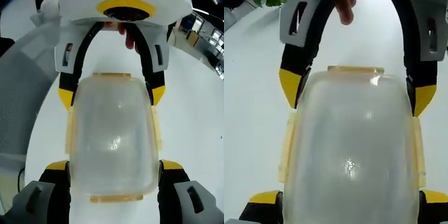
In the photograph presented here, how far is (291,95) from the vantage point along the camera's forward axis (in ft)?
0.416

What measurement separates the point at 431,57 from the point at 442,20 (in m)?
0.031

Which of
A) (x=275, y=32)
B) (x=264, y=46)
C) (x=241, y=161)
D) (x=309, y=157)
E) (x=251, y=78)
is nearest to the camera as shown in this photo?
(x=309, y=157)

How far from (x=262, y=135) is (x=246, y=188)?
89 millimetres

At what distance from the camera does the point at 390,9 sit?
1.385 ft

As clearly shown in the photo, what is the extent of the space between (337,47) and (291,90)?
8.15 inches

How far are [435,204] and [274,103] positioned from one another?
248 millimetres

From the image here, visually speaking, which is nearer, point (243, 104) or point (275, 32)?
point (243, 104)

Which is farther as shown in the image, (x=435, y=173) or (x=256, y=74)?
(x=256, y=74)

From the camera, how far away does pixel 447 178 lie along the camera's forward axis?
136 millimetres

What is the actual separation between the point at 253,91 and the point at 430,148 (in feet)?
1.070

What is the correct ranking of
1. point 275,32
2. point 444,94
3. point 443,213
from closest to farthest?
point 443,213, point 444,94, point 275,32

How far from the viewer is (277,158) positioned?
17.8 cm

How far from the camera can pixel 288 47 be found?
0.318 ft

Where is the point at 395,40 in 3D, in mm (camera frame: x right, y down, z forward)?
(138, -182, 295)

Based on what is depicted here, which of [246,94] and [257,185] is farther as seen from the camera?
[246,94]

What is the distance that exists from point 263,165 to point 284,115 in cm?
8.3

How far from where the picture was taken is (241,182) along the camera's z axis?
164mm

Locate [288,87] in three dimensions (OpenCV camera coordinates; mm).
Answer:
(-43, -22, 121)

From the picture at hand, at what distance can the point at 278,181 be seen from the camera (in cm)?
16.2

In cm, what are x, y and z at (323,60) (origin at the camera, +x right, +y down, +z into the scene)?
(-2.7, -10.2, 26.7)

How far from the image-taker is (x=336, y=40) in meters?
0.302

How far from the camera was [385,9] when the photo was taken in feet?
1.379
